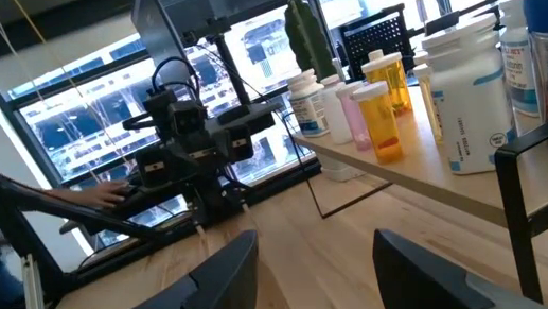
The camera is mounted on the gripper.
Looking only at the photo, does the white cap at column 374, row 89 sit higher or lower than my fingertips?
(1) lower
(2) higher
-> 2
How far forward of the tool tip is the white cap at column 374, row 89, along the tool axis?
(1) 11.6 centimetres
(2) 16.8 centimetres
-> 2
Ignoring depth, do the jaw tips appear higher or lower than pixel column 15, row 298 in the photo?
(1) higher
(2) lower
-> 1
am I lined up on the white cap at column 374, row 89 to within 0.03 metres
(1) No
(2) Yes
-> 1
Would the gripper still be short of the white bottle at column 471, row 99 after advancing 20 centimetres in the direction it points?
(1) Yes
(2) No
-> 2
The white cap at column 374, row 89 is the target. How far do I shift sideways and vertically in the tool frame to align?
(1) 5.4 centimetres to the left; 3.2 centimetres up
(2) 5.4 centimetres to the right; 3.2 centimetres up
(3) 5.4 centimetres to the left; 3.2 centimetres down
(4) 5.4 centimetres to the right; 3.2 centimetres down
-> 2
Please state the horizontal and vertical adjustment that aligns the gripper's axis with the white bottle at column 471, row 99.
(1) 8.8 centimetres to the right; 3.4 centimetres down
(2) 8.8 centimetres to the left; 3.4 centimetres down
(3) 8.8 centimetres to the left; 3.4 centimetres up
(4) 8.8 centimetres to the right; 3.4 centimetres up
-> 4
